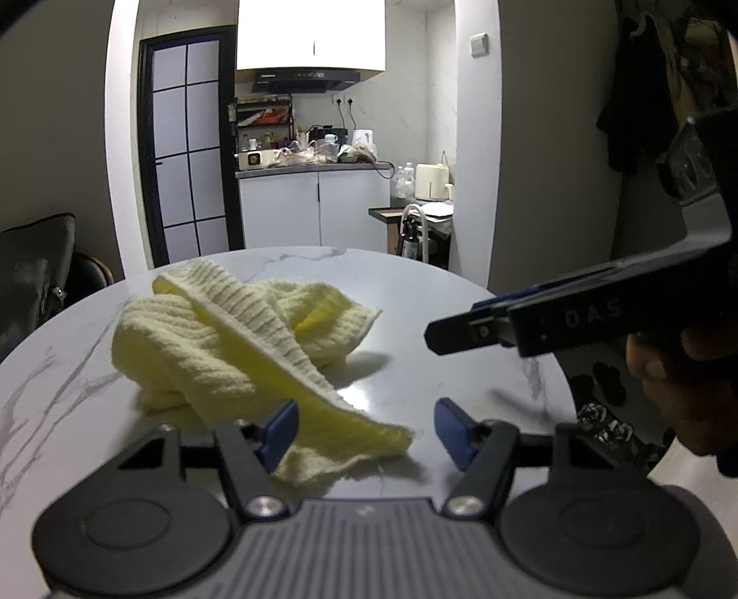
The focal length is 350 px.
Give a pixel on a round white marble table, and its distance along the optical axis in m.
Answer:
[437,295], 0.350 m

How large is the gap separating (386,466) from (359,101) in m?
2.74

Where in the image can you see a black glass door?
[184,161]

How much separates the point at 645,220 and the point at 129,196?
211.5 centimetres

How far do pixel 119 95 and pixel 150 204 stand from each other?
1.69m

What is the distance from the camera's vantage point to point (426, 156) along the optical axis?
8.565 feet

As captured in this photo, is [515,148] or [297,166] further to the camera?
[297,166]

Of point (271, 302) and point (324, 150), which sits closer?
point (271, 302)

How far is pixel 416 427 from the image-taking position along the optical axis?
0.18 meters

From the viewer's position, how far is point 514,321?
0.11 m

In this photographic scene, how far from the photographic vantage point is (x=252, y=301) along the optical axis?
0.677 ft

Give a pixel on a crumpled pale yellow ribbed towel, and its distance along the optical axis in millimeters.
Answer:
[239, 340], 185 millimeters

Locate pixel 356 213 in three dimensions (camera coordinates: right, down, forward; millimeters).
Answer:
(-75, -724, 2129)

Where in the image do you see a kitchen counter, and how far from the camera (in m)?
(313, 207), 2.006 m

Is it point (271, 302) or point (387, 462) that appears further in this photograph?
point (271, 302)

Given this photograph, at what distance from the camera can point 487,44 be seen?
0.82 m

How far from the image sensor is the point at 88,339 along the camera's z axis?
10.30 inches

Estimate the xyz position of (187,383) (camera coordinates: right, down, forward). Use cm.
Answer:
(-9.1, 2.9, 15.2)

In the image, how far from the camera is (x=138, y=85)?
1.54m

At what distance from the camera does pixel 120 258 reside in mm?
694

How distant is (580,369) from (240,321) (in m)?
1.65
